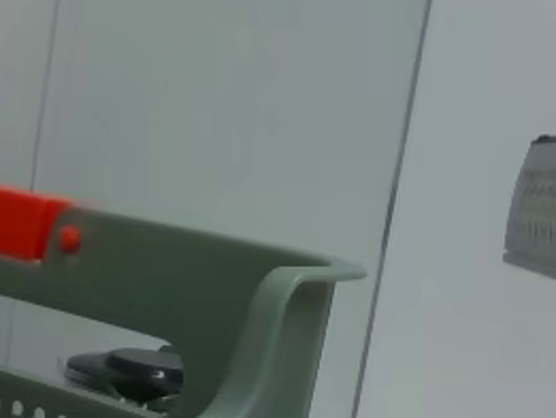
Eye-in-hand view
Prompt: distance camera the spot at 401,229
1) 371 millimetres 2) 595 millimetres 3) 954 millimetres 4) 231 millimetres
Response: 3

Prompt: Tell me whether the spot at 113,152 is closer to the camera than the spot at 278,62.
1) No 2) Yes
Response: 2

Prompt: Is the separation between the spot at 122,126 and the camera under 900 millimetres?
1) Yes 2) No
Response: 1

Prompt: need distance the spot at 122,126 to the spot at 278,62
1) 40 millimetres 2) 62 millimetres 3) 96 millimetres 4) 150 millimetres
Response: 4

